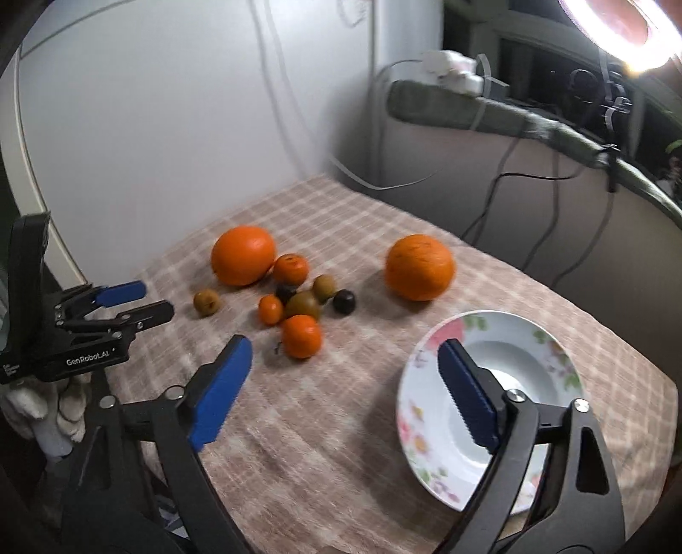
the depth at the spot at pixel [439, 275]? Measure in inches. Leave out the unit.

9.0

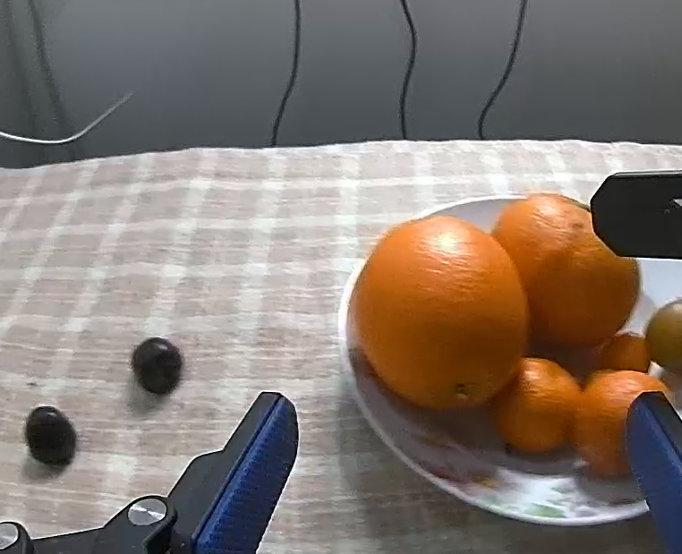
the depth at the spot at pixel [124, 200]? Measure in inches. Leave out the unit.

13.4

